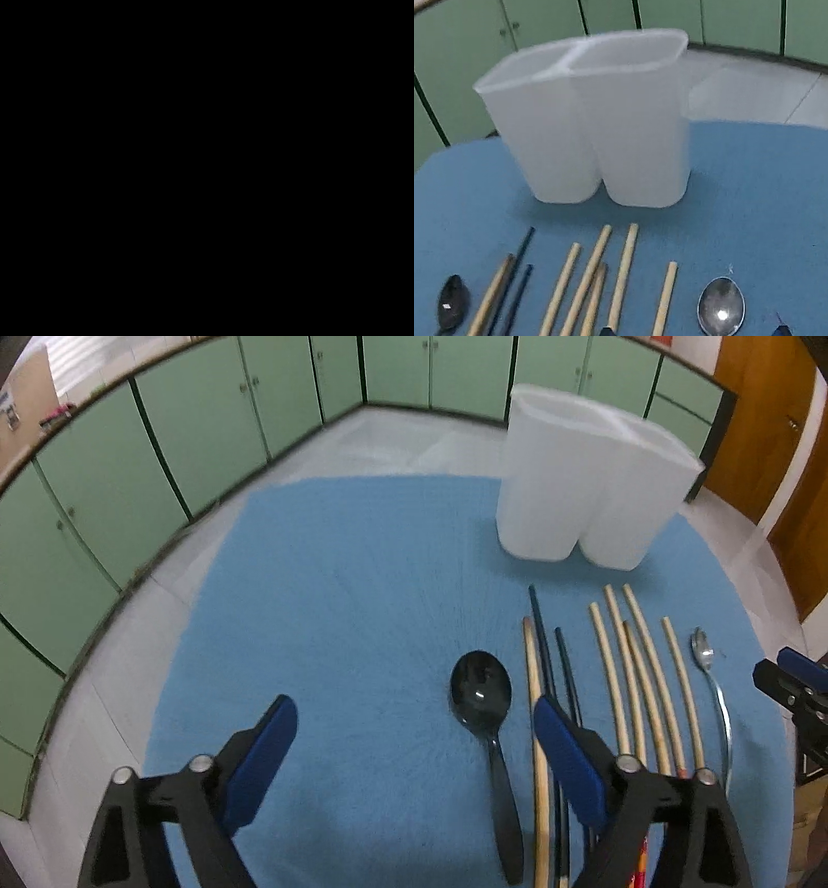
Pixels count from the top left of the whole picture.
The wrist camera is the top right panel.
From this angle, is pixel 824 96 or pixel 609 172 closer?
pixel 609 172

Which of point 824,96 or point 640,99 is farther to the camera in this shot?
point 824,96

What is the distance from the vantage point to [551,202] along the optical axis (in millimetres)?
299

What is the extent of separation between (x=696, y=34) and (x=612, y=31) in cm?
48.8

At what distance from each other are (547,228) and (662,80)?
0.156 metres

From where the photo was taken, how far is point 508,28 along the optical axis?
1.442m

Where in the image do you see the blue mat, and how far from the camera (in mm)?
[778, 199], 243 mm

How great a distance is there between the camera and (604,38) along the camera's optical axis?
9.79 inches

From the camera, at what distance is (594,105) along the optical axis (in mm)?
213

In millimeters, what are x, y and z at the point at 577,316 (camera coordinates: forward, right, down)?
(206, -31, 94)

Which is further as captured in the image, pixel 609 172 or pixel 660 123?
pixel 609 172

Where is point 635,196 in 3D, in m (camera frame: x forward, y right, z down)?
(0.263, 0.011, 0.022)

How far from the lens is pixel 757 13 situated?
60.58 inches

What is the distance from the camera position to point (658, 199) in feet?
0.851

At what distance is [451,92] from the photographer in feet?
4.415

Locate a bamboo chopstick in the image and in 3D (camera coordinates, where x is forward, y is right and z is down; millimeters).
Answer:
(473, 334), at (209, -113, 110)

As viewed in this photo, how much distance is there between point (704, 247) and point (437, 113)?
1.429 m

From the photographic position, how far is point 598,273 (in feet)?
0.740

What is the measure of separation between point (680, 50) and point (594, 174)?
12.5 cm
